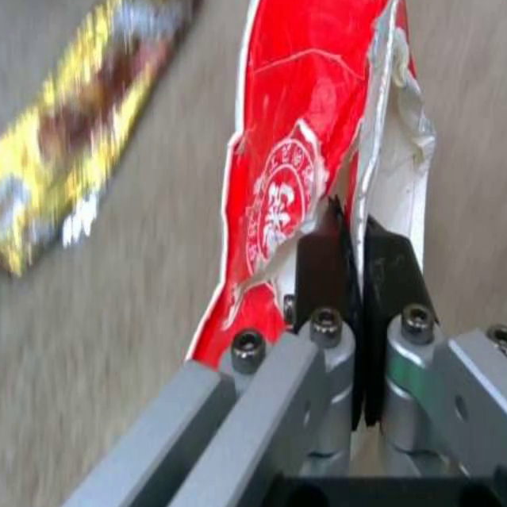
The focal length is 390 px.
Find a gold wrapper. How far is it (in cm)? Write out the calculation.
Pixel: (34, 193)
Edge pixels: (40, 93), (124, 147)
Span in pixels = √((124 - 40)² + (147 - 93)²) = 100 px
True span ≈ 7.3 cm
Depth = focal length · true span / span in pixels = 390 · 7.3 / 100 = 28.5 cm
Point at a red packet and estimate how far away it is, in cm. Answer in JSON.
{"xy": [330, 121], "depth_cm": 13.8}
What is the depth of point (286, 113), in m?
0.151
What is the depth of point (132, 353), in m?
0.242
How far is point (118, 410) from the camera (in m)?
0.233
